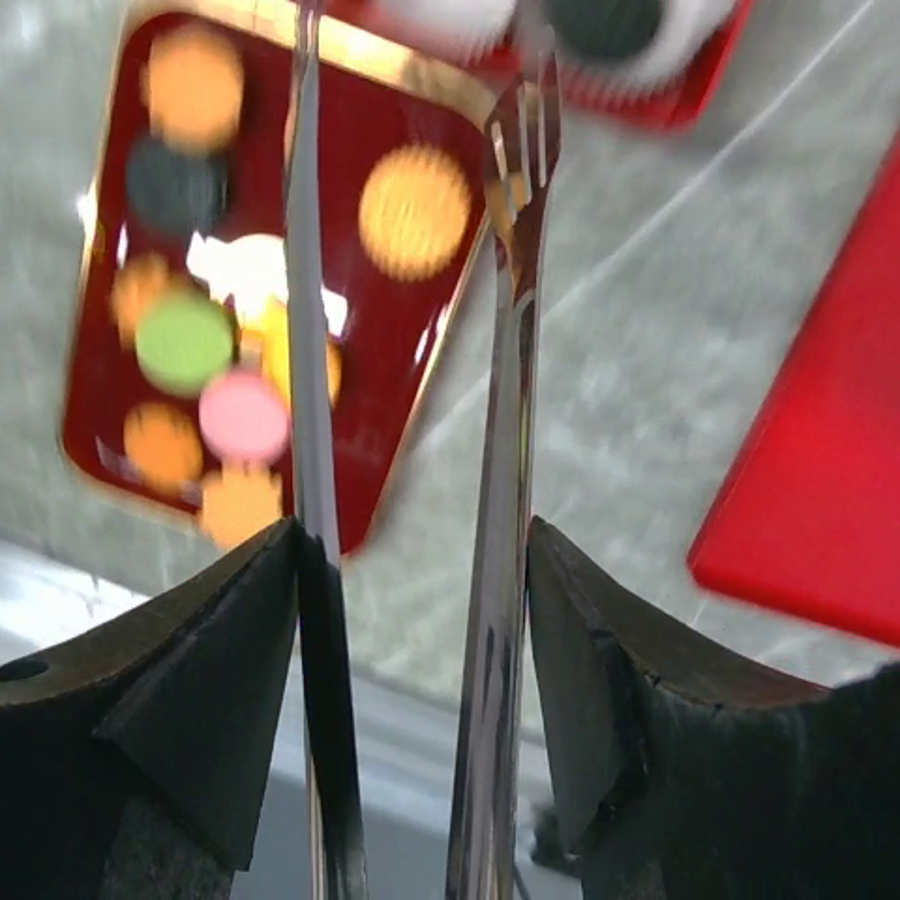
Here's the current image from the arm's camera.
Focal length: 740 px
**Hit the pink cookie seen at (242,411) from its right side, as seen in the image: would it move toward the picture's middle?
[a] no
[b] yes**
[a]

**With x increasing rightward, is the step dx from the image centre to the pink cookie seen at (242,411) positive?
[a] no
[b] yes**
[a]

